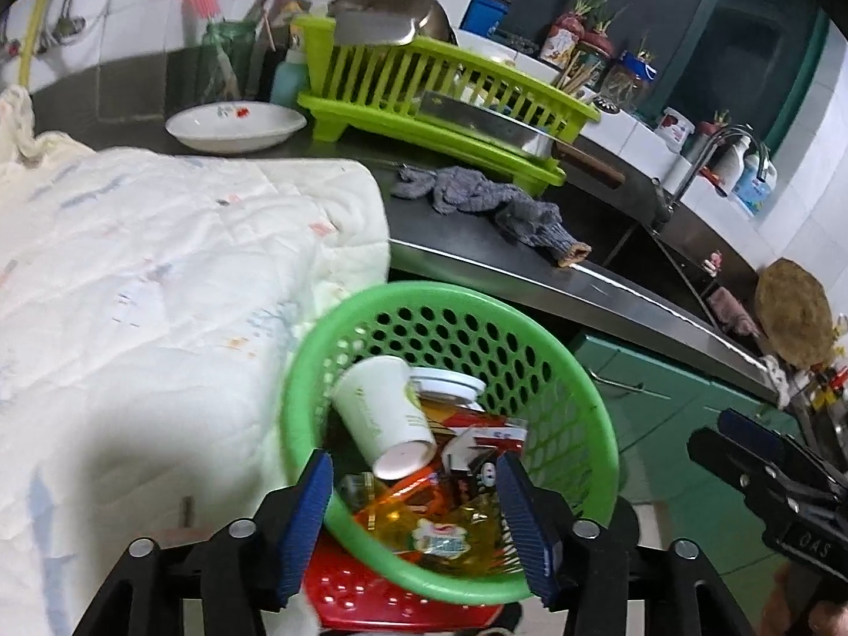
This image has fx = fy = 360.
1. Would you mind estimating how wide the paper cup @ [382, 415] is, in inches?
2.3 inches.
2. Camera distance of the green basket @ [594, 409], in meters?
0.302 meters.
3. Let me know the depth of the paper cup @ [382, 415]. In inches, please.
10.6 inches.
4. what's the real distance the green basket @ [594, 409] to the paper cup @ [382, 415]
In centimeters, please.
19.1 centimeters.
